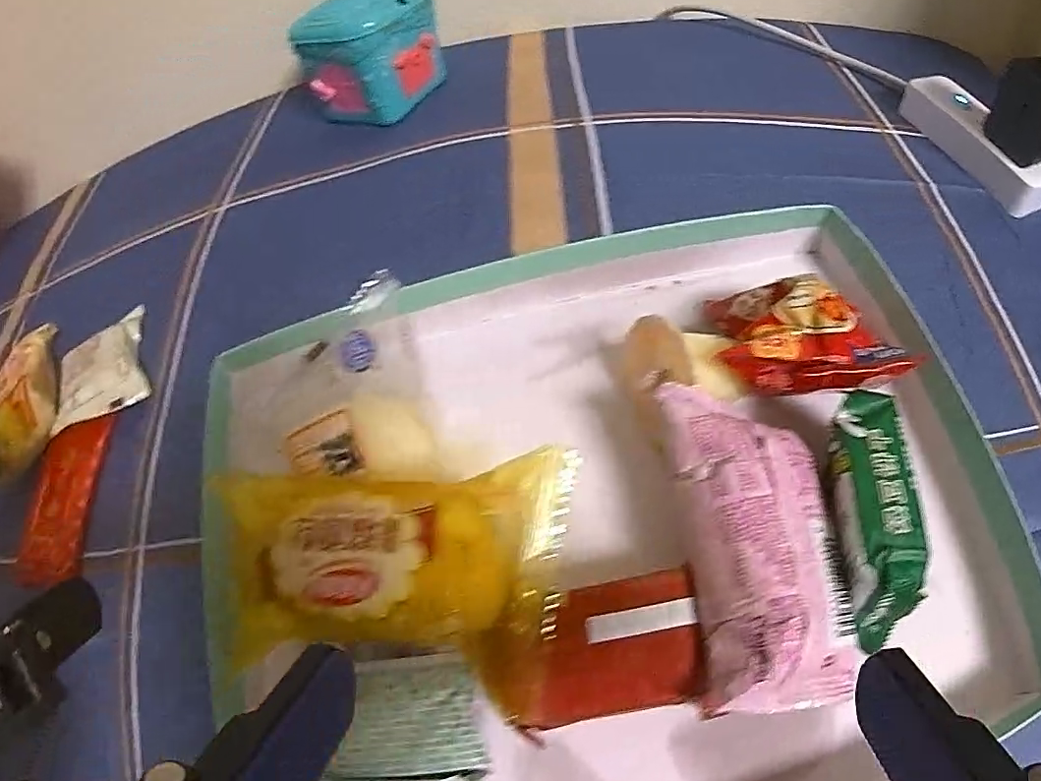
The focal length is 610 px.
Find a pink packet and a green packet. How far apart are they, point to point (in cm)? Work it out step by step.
Pink packet: pixel (773, 602), depth ≈ 16.1 cm
Green packet: pixel (876, 509), depth ≈ 16.8 cm
Difference in the image plane ≈ 4.3 cm
Depth difference = 16.8 − 16.1 = 0.7 cm
Distance = √(difference in the image plane² + depth difference²) = √(4.3² + 0.7²) = 4.4 cm
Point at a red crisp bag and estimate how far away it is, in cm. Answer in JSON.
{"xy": [799, 335], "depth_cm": 19.6}
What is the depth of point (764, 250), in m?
0.262
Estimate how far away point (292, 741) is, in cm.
7.8
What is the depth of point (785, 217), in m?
0.247
